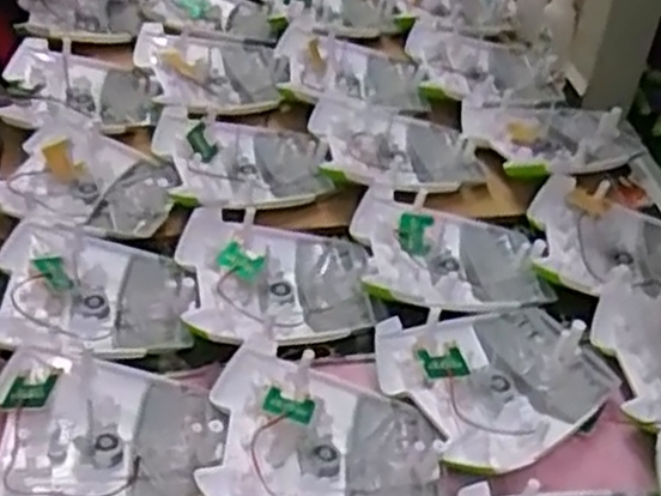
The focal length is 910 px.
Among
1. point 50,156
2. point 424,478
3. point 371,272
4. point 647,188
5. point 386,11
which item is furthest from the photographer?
point 386,11

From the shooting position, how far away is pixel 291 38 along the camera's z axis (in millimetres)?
683

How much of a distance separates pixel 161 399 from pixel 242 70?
12.31 inches

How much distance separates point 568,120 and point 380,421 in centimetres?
30.4

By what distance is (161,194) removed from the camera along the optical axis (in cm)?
54.0

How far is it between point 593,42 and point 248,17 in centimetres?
26.9

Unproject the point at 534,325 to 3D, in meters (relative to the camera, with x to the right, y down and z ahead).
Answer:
(0.110, 0.042, 0.493)

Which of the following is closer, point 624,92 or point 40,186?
point 40,186

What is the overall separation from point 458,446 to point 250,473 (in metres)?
0.099

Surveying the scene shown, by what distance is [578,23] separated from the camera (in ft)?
2.200

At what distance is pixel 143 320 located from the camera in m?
0.483

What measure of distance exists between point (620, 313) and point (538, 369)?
0.061m

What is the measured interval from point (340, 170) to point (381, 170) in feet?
0.083

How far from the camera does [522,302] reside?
1.648 ft

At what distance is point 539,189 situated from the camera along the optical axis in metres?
0.561

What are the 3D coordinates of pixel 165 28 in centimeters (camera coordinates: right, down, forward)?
(-12.2, -16.3, 67.4)

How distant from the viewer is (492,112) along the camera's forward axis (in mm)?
632

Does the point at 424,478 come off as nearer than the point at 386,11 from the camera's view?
Yes

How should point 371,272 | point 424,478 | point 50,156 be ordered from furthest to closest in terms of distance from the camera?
point 50,156 → point 371,272 → point 424,478

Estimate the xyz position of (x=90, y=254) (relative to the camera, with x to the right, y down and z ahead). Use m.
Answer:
(-0.137, 0.004, 0.515)

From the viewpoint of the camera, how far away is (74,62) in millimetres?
659

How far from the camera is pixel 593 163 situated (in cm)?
57.4

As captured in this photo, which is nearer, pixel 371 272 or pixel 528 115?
pixel 371 272
